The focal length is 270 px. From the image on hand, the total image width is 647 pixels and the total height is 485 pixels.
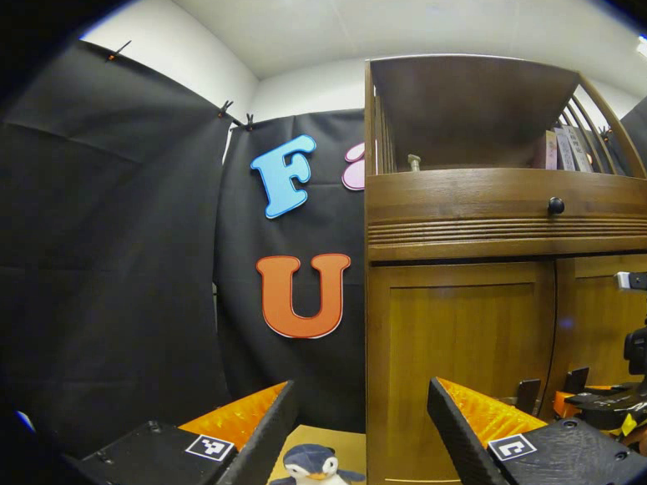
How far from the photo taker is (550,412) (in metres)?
0.20

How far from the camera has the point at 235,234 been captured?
835mm

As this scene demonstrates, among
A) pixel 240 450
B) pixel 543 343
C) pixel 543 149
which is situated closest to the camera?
pixel 240 450

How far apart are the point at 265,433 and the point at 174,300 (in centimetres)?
71.6

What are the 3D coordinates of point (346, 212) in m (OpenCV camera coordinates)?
(0.069, -0.104, 0.801)

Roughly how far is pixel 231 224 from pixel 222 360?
0.51 metres

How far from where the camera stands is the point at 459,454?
6.3cm

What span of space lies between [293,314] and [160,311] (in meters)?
0.40

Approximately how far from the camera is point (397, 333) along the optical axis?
31.6cm

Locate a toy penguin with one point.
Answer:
(315,480)

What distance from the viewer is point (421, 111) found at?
25.90 inches

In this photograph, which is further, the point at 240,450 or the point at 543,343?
the point at 543,343

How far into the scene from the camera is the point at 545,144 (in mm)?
468

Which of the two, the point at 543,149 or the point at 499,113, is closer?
the point at 543,149

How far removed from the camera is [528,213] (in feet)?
0.93

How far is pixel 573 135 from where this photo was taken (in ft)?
1.40

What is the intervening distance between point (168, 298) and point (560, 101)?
1.31 m

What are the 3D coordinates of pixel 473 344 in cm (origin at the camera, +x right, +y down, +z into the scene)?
(19.1, 14.8, 28.0)

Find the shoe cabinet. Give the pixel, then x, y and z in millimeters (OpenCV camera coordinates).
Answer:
[506,212], at (240, -52, 295)
